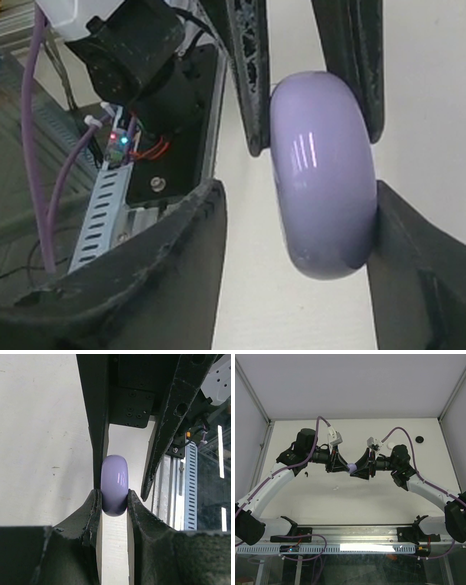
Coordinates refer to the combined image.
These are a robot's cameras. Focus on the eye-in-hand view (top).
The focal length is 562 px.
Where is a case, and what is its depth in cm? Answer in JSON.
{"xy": [324, 170], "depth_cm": 11.5}
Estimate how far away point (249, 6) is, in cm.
12.4
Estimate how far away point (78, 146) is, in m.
0.57
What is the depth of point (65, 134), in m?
0.64
